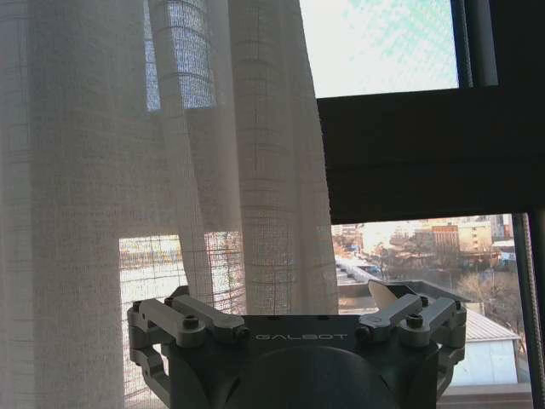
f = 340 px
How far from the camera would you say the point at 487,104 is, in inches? Around 12.9 inches.
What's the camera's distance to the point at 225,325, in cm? Looks like 12.9 centimetres.
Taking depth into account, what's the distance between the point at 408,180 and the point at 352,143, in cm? Estimated: 6.6 centimetres.
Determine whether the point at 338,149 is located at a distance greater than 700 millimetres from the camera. no
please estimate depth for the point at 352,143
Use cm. The point at 352,143 sits about 32.8 centimetres away.
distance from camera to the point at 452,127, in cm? 32.8 centimetres or so.
